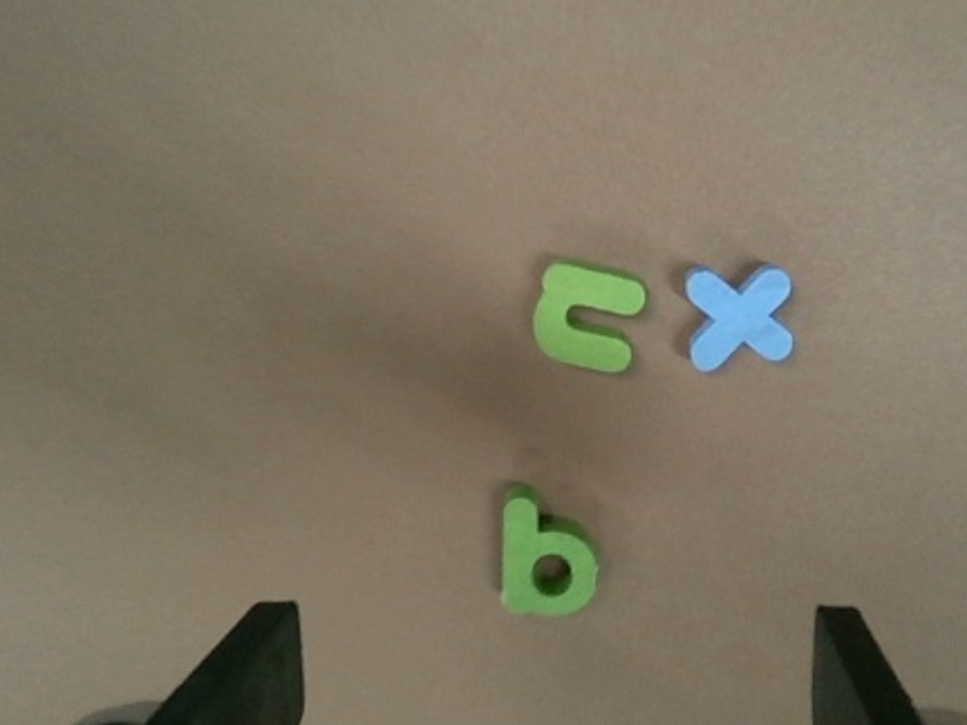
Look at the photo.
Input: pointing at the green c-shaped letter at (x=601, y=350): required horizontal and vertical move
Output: 0.8 centimetres right and 5.3 centimetres up in the gripper frame.
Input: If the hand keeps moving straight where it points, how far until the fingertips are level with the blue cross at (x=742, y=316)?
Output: Around 4.5 centimetres to go.
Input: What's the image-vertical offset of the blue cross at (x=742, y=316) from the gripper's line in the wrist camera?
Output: You need 6.1 centimetres up.
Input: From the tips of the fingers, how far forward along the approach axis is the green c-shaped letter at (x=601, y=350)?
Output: Approximately 4.6 centimetres.
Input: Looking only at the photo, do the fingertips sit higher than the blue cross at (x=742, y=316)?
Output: No.
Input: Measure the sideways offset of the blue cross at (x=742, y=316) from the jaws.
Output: 4.1 centimetres right, more or less.
